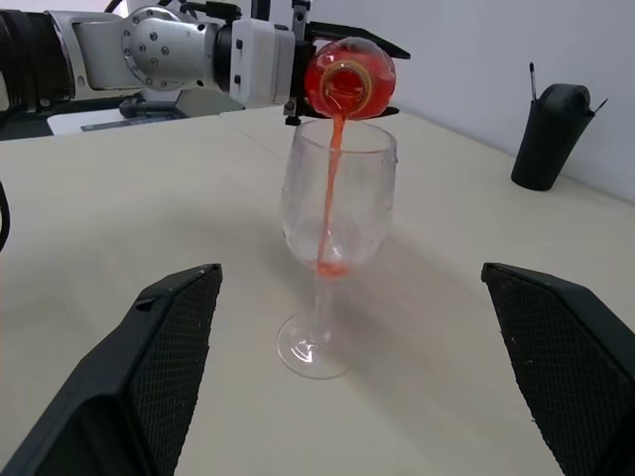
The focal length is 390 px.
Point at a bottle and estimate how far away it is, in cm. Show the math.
Location: (349, 79)
Endpoints: (306, 74), (395, 82)
Apparent span = √((395 - 306)² + (82 - 74)²) = 89 px
Real span ≈ 6.0 cm
Depth = focal length · real span / apparent span = 390 · 6.0 / 89 = 26.3 cm
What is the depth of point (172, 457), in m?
0.070
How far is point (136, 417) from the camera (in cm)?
5.9
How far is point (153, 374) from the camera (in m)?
0.064
